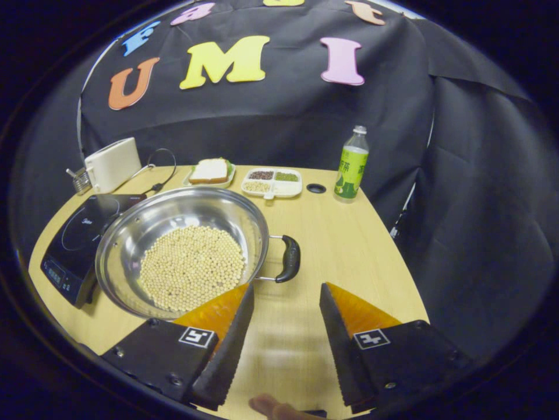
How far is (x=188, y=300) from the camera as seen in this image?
206 mm

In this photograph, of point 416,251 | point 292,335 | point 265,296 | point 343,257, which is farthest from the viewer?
point 416,251

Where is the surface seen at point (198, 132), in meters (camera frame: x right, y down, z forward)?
(-0.343, -0.373, 0.678)

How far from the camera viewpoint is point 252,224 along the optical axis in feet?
0.927

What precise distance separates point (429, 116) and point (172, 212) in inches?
41.96

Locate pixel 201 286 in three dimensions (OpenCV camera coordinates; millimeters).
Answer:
(-112, 122, 229)

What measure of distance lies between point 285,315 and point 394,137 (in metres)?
0.855

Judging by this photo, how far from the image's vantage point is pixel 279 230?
36.8 cm

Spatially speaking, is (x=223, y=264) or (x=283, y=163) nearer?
(x=223, y=264)

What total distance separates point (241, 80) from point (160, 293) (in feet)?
2.630

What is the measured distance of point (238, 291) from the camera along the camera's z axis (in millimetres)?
123

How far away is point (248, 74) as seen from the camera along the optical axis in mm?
551

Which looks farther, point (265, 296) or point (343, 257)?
point (343, 257)

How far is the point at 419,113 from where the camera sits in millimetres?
561

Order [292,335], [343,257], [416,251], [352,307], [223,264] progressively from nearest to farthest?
[352,307], [292,335], [223,264], [343,257], [416,251]

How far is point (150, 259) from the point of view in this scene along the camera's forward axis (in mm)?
263

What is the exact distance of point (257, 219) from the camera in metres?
0.271

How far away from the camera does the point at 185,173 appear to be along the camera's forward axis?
597mm

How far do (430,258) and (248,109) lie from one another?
101.9 cm

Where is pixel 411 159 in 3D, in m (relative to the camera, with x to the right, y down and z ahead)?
(0.632, -0.281, 0.707)

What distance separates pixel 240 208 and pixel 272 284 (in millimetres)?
147

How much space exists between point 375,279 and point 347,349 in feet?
0.774
